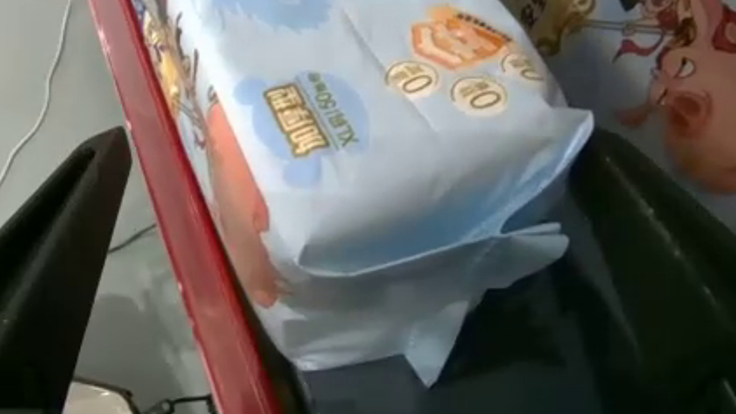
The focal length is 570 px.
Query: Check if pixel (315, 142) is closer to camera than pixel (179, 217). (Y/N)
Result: Y.
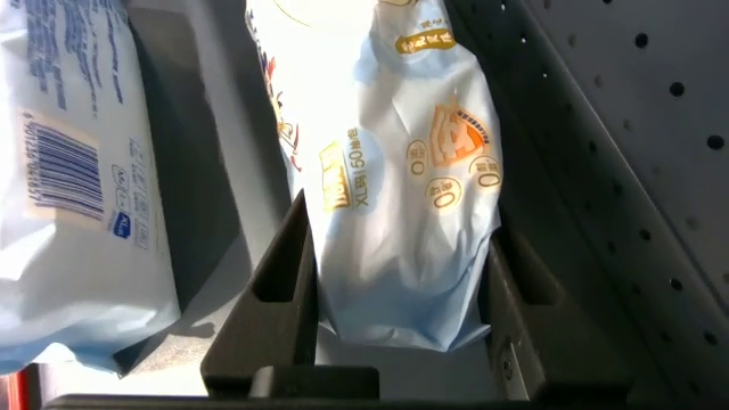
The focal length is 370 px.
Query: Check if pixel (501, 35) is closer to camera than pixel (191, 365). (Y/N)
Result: N.
